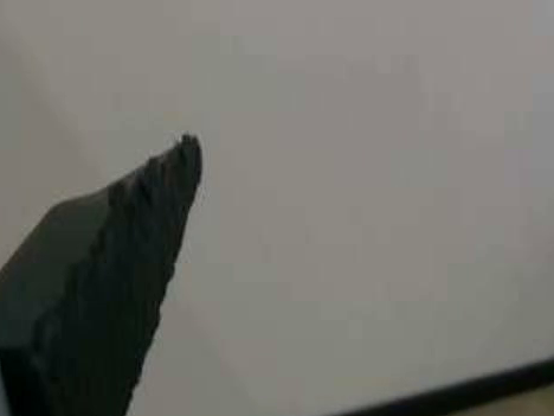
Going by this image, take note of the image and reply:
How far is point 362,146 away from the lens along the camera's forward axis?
107.7cm

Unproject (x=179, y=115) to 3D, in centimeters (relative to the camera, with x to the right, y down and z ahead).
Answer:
(-15.2, -11.5, 98.6)

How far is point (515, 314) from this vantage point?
123.3 cm

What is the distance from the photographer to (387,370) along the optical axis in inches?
45.69

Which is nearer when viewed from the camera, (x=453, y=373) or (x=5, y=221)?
(x=5, y=221)

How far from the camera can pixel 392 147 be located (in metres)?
1.095

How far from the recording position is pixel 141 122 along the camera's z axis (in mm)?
973

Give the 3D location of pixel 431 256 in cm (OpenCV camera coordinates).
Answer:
(31.7, 7.5, 115.2)

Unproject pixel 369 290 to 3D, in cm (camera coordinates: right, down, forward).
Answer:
(18.5, 12.1, 112.5)

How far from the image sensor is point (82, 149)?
3.142 feet

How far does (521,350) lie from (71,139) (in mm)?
966

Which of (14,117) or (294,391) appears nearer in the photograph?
(14,117)

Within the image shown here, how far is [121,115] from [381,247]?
1.634 feet

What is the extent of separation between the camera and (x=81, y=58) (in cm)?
93.8

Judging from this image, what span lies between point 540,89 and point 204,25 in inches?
28.02

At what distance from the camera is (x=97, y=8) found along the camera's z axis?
3.065ft

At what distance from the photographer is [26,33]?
3.004 feet

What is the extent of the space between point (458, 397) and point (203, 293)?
575 millimetres

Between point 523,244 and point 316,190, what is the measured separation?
0.501m

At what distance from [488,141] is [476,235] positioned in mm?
151
